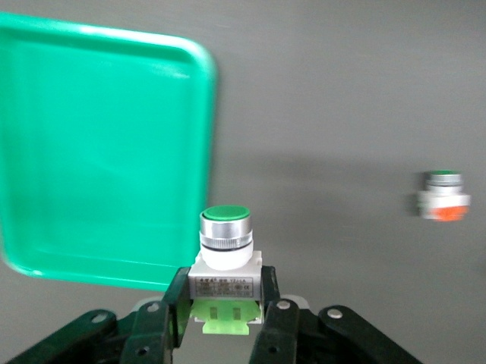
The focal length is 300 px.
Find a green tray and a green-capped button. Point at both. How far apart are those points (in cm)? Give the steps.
Green tray: pixel (107, 106), depth ≈ 35.9 cm
Green-capped button: pixel (225, 212), depth ≈ 15.2 cm
Difference across the image ≈ 19.4 cm
Depth difference = 35.9 - 15.2 = 20.7 cm
Total distance = sqrt(difference across the image^2 + depth difference^2) = sqrt(19.4^2 + 20.7^2) = 28.4 cm
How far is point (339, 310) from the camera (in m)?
0.11
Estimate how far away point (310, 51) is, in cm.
34.0
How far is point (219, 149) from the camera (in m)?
0.38
